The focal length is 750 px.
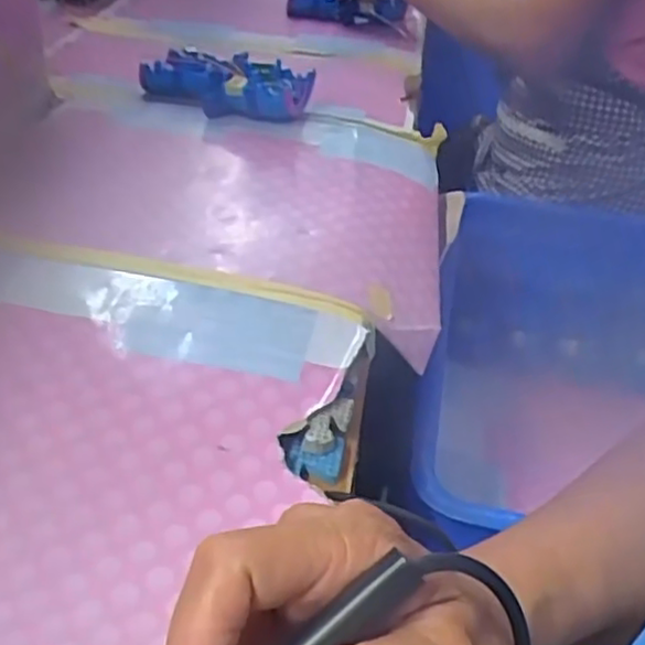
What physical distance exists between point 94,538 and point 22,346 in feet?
0.429

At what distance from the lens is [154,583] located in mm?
329

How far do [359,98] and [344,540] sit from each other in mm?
691

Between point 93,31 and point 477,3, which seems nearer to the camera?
point 477,3

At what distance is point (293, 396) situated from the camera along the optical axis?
1.357 ft

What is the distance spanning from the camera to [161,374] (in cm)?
41.2

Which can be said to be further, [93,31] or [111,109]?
[93,31]

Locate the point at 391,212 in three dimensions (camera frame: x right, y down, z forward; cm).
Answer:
(5.4, -8.6, 58.1)

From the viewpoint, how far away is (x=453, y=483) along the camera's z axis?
726 millimetres

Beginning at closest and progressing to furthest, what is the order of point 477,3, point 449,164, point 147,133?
point 147,133 < point 477,3 < point 449,164

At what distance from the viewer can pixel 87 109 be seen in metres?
0.679

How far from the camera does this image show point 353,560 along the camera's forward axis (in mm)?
207

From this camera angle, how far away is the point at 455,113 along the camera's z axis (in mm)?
1089

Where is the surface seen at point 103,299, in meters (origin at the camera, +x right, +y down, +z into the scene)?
(-0.134, -0.014, 0.458)

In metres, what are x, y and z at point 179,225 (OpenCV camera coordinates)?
(-0.104, -0.071, 0.544)

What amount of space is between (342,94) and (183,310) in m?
0.447

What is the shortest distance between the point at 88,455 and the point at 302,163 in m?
0.333

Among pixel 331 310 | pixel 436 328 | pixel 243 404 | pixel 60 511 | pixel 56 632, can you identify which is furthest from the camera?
pixel 436 328

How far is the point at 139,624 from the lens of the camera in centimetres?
31.2

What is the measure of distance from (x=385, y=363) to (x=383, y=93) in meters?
0.433

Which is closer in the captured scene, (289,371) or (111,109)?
(289,371)

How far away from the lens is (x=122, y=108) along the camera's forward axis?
68.6cm

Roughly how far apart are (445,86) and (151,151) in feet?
1.746
